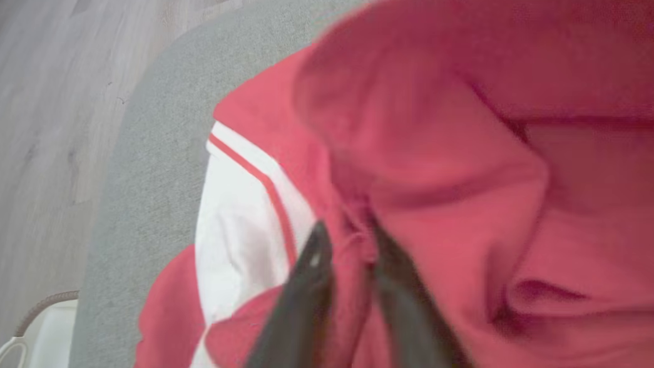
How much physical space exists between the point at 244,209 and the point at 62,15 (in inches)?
65.44

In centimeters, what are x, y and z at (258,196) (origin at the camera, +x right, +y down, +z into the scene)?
(-2.9, 0.6, 13.2)

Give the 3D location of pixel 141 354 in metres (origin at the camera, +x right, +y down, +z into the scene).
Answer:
(-0.071, 0.065, 0.116)

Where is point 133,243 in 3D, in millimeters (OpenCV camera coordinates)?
(-112, 35, 183)

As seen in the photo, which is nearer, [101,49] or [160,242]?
[160,242]

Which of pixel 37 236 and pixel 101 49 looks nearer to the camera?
pixel 37 236

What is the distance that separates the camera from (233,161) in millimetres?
151

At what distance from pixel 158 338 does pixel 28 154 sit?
1.115 metres

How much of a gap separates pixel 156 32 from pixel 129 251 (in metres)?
1.058

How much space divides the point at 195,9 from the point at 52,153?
59.7 centimetres

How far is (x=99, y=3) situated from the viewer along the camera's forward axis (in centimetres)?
122.8

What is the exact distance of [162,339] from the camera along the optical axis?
11.5 centimetres

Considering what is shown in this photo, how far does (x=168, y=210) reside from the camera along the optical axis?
18.2 centimetres

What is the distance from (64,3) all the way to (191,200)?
5.589 ft

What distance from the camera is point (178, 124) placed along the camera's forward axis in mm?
216

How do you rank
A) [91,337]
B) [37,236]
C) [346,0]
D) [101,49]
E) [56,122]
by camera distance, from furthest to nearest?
1. [101,49]
2. [56,122]
3. [37,236]
4. [346,0]
5. [91,337]

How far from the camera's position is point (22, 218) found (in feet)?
2.579

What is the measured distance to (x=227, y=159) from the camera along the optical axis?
0.154 metres

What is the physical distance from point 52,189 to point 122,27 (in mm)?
609

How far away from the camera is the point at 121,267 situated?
0.587ft

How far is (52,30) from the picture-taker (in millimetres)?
1225

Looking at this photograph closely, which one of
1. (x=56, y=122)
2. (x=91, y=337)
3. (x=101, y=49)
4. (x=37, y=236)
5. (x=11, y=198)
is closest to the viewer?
(x=91, y=337)
